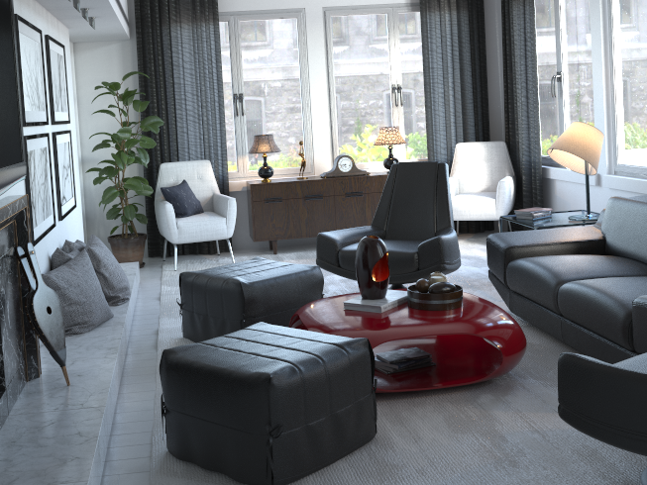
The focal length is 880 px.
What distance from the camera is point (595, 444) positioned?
310 cm

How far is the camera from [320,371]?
298cm

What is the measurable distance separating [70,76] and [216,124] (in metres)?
1.63

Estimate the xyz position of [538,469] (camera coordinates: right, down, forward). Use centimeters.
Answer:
(68, 72, 293)

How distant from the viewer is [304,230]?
24.1ft

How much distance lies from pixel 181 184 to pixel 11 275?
3.76 m

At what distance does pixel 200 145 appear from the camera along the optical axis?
742 centimetres

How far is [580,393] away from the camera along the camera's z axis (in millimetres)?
2596

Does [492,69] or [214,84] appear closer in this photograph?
[214,84]

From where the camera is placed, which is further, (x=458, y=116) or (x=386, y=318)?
(x=458, y=116)

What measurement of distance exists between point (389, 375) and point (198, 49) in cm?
424

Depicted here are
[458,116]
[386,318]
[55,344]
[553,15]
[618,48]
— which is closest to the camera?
[55,344]

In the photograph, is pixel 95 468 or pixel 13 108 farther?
pixel 13 108

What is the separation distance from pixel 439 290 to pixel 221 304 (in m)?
1.18

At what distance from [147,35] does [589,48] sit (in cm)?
353

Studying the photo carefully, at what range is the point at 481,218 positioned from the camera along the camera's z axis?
725 cm

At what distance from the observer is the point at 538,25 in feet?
24.0

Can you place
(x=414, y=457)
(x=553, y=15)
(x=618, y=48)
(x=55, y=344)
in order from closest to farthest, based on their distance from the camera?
(x=414, y=457) → (x=55, y=344) → (x=618, y=48) → (x=553, y=15)

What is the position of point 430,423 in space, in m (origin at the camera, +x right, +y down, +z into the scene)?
(0.39, 0.67, 3.38)

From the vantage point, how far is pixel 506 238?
4.94 meters

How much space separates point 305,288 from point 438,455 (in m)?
1.66

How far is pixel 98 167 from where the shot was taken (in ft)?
24.5

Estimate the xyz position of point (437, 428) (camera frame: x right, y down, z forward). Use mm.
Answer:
(413, 675, 3323)
